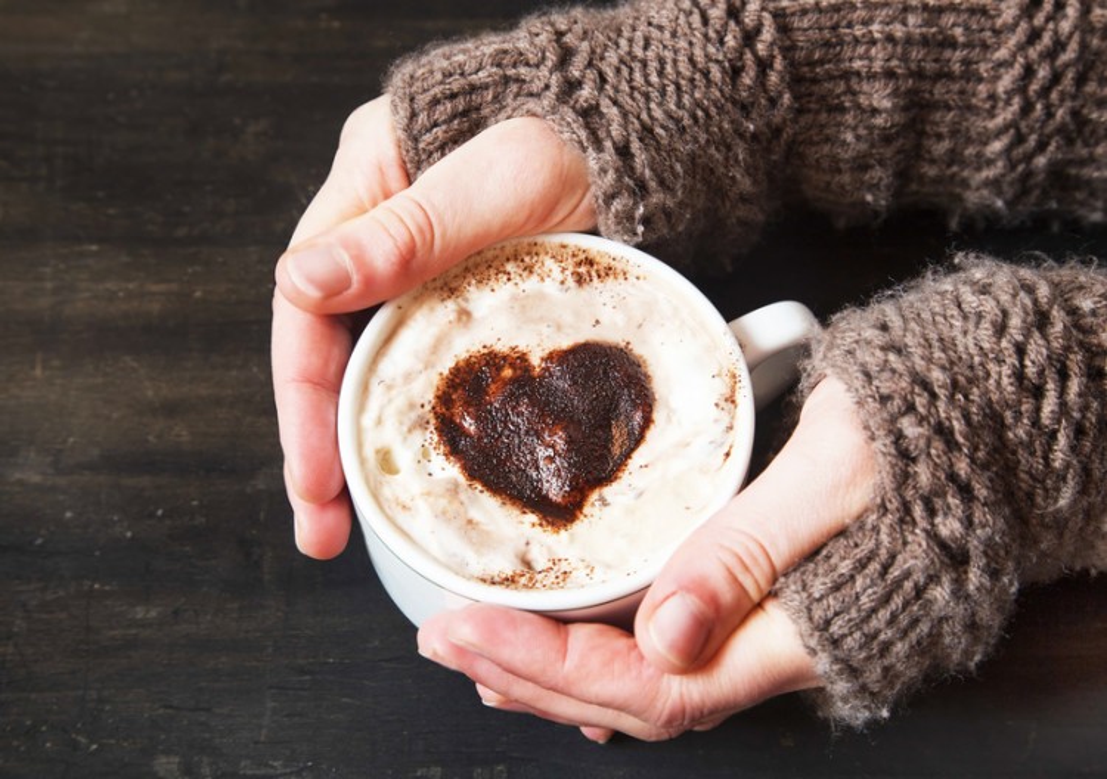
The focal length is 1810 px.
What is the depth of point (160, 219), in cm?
55.2
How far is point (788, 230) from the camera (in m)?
0.551
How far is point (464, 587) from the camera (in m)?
0.421
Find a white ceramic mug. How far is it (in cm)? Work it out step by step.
Location: (595, 601)
Edges: (374, 561), (816, 322)
Span in the image = √((816 − 374)² + (561 − 322)²) = 502 px
Real span ≈ 12.2 cm
Distance from the camera = focal length × real span ÷ span in the image = 1810 × 12.2 ÷ 502 = 44.0 cm
